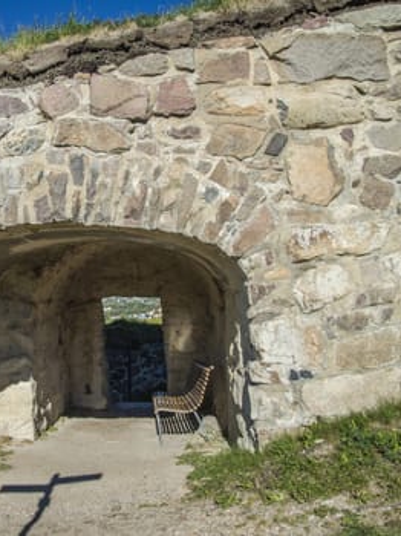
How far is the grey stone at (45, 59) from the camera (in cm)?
419.9
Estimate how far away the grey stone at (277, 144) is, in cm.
402.7
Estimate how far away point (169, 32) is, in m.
4.125
